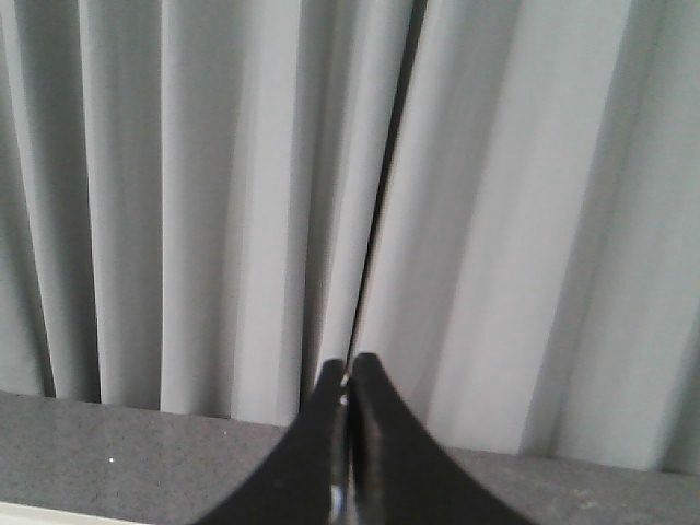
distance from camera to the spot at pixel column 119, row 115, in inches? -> About 24.9 inches from the camera.
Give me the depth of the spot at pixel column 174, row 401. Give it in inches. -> Approximately 28.8 inches.
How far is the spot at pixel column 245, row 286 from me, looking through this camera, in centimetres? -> Its depth is about 68.2 centimetres.
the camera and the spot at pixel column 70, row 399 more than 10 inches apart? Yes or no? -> Yes.
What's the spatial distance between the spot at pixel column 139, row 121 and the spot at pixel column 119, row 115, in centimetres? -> ~2.2 centimetres
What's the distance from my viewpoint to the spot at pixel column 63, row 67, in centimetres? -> 63.4 centimetres from the camera.
